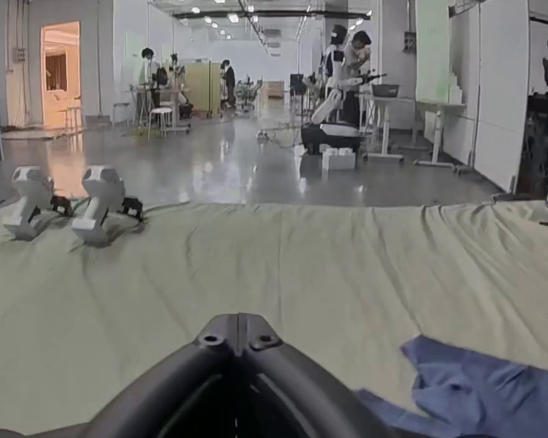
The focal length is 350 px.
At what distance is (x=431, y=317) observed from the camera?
549 millimetres

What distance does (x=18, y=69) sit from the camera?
5365 mm

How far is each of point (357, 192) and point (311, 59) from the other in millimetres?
4652

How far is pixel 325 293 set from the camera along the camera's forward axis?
2.032 ft

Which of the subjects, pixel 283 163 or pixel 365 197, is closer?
pixel 365 197

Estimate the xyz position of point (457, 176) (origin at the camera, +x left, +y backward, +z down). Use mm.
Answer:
(-1884, -3302, -378)

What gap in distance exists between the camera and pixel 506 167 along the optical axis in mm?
2606

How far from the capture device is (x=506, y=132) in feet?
8.380

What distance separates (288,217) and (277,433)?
88.3cm

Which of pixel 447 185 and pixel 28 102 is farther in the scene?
pixel 28 102

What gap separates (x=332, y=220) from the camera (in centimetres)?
95.2

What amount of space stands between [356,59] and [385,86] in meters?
0.464

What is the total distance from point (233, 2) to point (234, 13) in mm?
612

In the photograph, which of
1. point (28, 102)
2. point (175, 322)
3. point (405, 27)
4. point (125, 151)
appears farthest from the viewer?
point (28, 102)

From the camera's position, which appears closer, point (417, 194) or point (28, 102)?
point (417, 194)

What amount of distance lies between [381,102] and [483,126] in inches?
55.28

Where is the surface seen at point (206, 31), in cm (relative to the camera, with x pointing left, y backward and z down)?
(134.2, -639.1, -380.2)

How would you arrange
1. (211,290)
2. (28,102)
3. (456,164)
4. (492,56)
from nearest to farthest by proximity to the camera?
1. (211,290)
2. (492,56)
3. (456,164)
4. (28,102)

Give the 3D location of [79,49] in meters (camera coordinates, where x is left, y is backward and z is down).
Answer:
(3.853, -5.707, -3.305)

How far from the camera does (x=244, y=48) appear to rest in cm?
650.2

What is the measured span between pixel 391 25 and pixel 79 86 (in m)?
6.015

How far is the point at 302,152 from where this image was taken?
4.269 meters

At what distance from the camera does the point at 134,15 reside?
6036mm
